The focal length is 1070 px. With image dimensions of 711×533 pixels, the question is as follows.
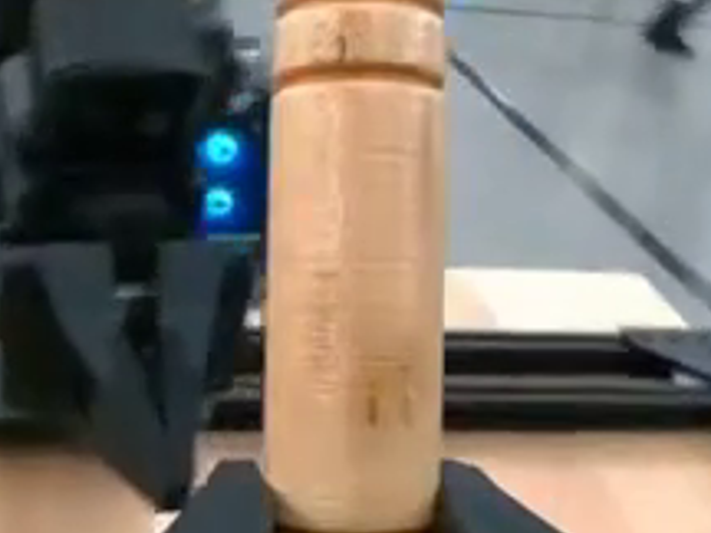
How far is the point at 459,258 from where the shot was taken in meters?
2.806

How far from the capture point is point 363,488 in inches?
3.70

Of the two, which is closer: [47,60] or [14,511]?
[47,60]

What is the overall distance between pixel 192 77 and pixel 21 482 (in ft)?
0.850

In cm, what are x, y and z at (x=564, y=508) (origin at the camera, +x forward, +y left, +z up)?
(52.7, -10.1, -11.9)

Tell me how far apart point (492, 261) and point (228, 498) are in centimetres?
274.2

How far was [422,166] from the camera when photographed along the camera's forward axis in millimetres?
100

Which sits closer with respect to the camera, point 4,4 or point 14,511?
point 4,4

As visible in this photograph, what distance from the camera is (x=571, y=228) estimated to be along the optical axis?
3.095 meters

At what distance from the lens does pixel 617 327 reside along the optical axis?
705 mm

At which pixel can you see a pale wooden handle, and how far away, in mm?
(360, 139), 98 mm

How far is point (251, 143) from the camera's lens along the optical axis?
0.335 metres

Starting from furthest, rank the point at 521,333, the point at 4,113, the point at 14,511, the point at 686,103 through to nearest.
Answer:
the point at 686,103, the point at 521,333, the point at 14,511, the point at 4,113

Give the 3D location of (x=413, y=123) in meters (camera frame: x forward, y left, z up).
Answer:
(0.100, -0.005, 0.013)

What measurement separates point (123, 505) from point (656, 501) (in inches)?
10.47

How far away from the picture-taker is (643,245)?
10.099 feet

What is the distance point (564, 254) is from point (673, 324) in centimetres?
223.7

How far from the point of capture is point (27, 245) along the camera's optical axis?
0.973ft
